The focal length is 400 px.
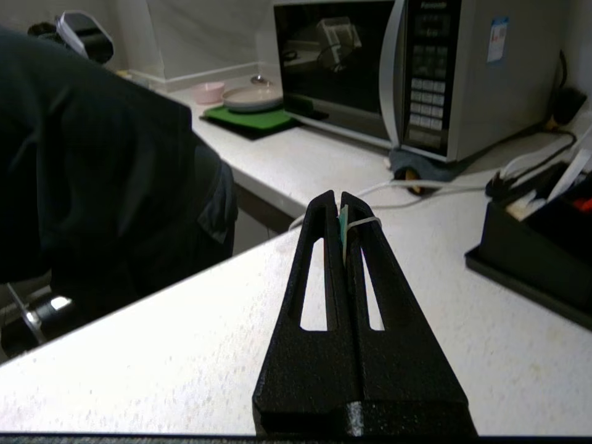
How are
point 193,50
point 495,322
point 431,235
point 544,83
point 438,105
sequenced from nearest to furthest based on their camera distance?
point 495,322
point 431,235
point 438,105
point 544,83
point 193,50

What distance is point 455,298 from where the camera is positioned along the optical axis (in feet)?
1.409

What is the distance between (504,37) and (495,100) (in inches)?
3.75

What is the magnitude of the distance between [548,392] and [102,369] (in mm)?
400

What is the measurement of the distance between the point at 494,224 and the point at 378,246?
36.4 centimetres

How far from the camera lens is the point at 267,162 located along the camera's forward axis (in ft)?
2.636

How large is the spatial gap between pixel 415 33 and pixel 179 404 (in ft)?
1.916

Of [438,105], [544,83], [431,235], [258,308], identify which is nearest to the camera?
[258,308]

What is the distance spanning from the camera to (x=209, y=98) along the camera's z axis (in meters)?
1.241

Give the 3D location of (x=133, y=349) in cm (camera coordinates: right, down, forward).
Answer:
(-16.4, 12.8, 40.6)

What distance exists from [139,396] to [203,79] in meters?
1.333

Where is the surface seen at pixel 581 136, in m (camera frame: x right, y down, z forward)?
(0.551, -0.165, 0.766)

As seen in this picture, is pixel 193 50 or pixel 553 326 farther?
pixel 193 50

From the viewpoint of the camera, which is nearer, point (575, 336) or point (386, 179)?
point (575, 336)

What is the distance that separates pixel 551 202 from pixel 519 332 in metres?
0.143

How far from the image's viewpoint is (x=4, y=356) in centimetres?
117.8

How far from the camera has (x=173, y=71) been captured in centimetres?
142.6

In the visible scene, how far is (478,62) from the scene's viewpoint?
594 mm

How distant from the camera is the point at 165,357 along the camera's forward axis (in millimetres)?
394

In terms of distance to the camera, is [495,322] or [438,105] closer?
[495,322]

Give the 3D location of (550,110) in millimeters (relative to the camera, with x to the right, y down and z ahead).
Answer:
(505, -221, 789)

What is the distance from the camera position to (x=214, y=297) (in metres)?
0.464

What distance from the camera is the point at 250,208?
2.878ft
